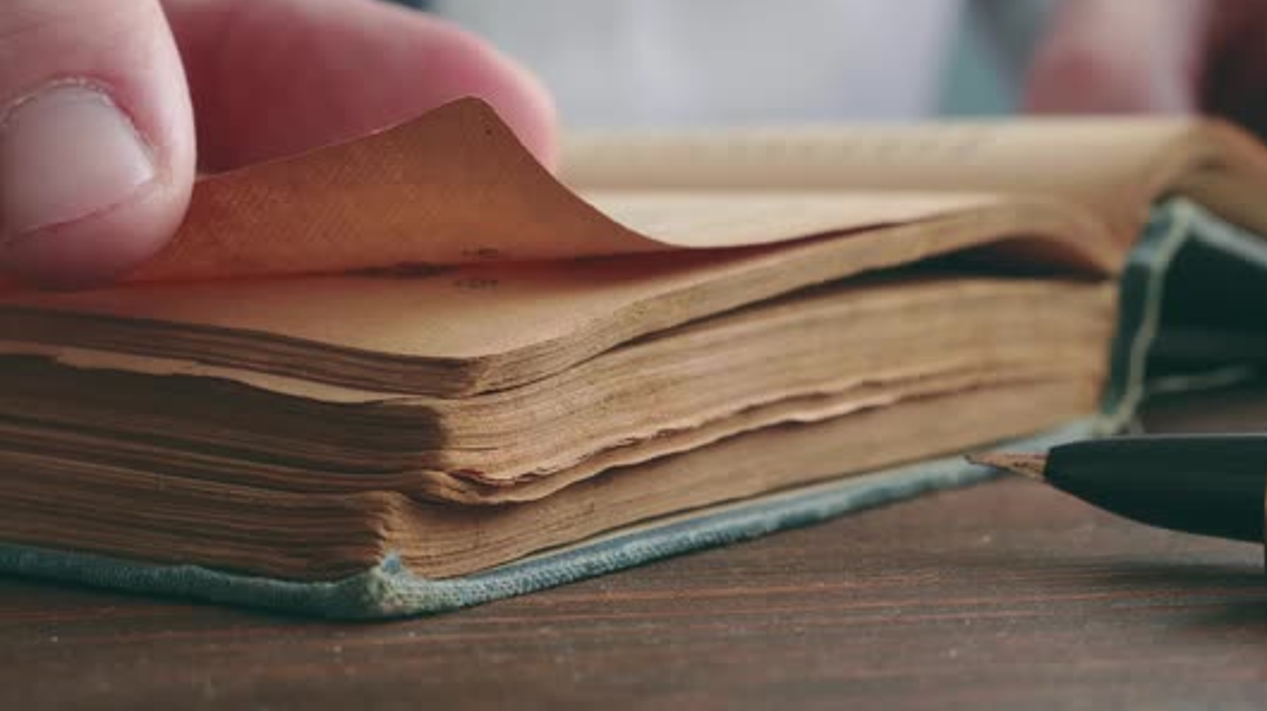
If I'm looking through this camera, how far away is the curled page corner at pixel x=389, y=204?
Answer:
0.270 m.
